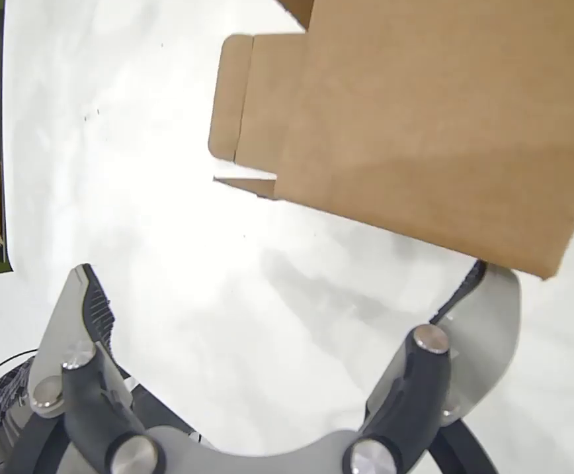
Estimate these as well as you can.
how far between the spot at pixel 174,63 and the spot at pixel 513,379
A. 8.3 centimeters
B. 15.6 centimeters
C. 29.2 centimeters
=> C
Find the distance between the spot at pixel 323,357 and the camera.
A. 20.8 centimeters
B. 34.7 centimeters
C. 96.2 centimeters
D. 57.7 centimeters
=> A
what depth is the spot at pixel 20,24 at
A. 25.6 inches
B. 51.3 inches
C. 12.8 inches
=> C
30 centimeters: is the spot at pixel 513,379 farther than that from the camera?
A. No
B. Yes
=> A
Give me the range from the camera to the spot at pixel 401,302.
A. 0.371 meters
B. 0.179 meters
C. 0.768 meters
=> B
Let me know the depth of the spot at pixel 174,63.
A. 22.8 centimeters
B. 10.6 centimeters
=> A
